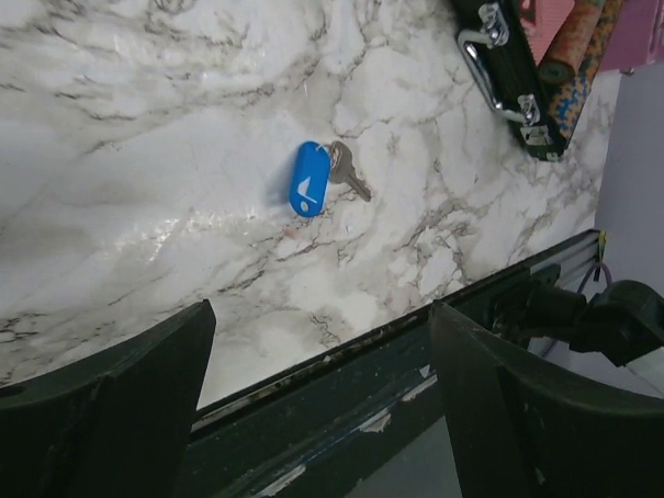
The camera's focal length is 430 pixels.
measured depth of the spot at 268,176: 24.0 cm
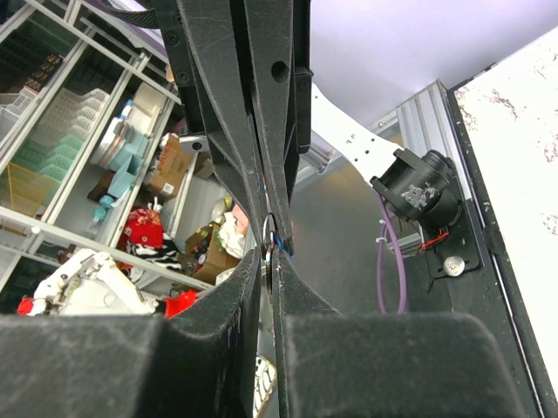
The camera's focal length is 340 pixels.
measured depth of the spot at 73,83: 227.4 cm
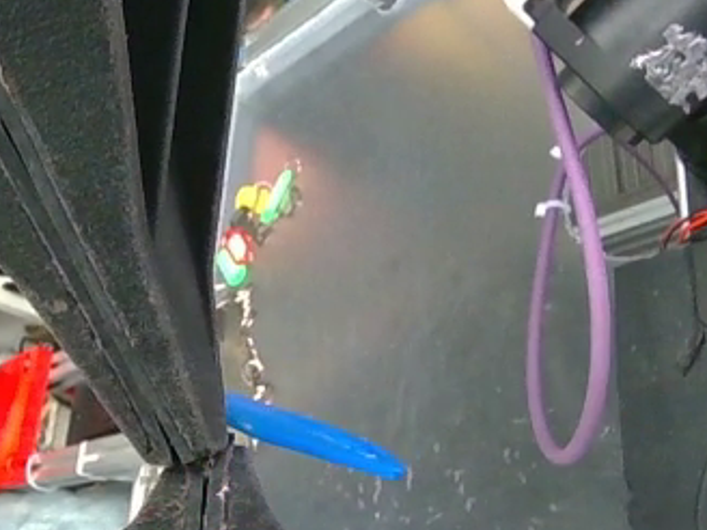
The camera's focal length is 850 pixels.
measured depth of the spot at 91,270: 10.3 cm
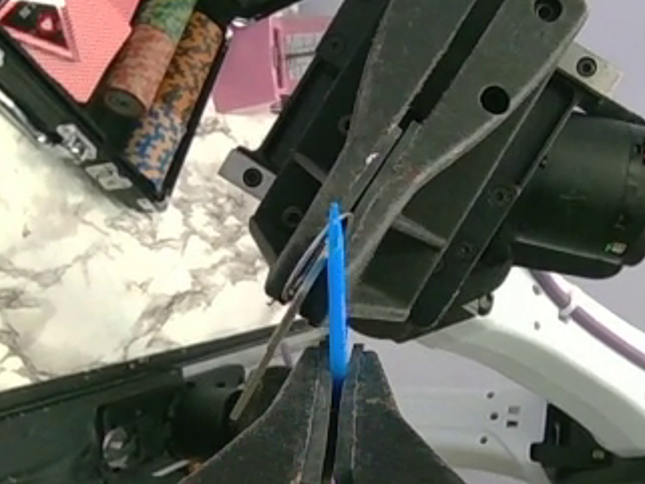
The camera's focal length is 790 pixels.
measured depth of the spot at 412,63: 19.4 cm
